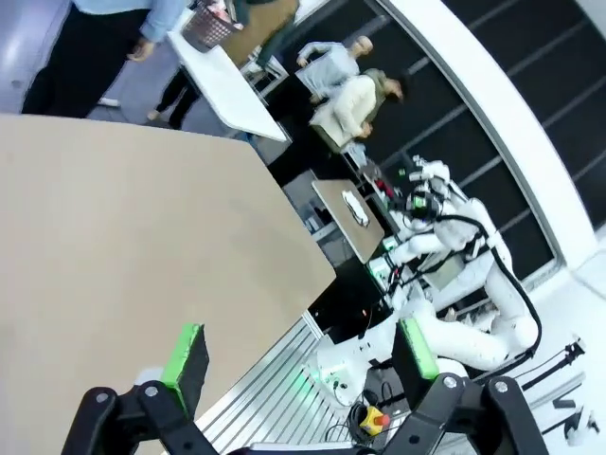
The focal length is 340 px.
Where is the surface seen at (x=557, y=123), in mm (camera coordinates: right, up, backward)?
(3494, 1480, -3586)

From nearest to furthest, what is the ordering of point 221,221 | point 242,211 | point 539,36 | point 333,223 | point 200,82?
point 221,221
point 242,211
point 200,82
point 333,223
point 539,36

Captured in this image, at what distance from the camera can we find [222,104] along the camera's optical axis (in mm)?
1285

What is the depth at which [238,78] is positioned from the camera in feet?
5.593

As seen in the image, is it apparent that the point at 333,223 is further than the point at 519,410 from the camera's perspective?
Yes

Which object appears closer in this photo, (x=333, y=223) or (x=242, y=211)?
(x=242, y=211)

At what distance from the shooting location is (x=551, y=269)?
4011 mm

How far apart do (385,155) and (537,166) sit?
220.6 centimetres

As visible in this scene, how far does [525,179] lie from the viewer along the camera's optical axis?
3.888 m

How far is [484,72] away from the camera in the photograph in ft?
12.651

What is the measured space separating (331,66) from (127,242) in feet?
9.867

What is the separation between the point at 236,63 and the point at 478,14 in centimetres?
391.2

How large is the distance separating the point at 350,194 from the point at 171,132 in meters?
2.030

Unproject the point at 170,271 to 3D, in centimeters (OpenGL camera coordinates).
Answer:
(-23.1, -6.9, -57.6)

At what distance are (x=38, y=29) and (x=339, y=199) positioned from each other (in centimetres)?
262.7

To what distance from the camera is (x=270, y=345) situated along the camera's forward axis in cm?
69.1

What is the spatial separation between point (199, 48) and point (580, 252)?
504.6 centimetres

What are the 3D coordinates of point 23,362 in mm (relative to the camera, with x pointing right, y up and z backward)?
(-319, -149, -278)

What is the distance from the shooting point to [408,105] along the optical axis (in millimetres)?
4531

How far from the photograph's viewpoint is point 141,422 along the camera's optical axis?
0.290ft

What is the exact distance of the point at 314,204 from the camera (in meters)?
2.481

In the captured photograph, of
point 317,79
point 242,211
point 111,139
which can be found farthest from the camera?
point 317,79

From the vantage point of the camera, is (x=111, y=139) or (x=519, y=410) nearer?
(x=519, y=410)
